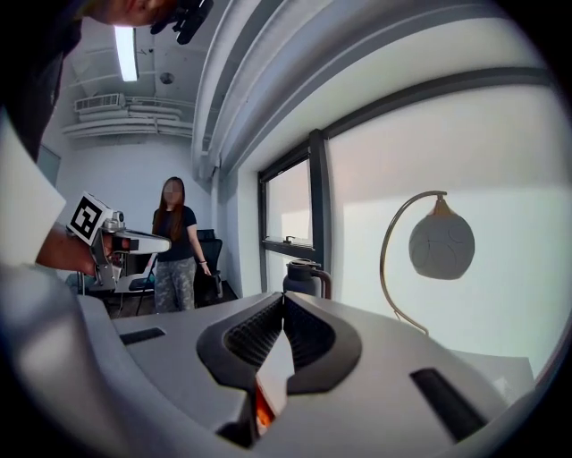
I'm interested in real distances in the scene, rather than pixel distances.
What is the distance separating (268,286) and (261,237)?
638 mm

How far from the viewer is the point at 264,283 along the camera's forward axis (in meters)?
1.617

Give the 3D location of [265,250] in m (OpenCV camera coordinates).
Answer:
(-0.231, 0.257, 1.587)

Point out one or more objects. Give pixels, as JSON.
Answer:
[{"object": "orange pack", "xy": [264, 409]}]

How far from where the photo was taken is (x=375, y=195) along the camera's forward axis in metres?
0.645

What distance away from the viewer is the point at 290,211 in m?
1.213

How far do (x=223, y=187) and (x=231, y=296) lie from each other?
67.90 inches

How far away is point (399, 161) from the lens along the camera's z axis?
522 mm

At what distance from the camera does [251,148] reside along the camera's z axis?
3.762ft

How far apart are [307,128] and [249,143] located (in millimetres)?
670

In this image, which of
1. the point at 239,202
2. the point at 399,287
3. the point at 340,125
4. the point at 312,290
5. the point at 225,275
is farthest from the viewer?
the point at 225,275

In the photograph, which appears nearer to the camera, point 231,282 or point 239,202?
point 239,202

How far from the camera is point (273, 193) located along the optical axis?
56.13 inches

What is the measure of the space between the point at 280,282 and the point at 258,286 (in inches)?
14.01

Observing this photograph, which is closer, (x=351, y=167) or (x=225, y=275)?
(x=351, y=167)

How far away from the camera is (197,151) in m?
1.251

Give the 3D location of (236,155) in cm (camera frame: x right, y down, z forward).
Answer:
(-60.3, -90.4, 150.1)

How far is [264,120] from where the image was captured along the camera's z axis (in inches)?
37.61
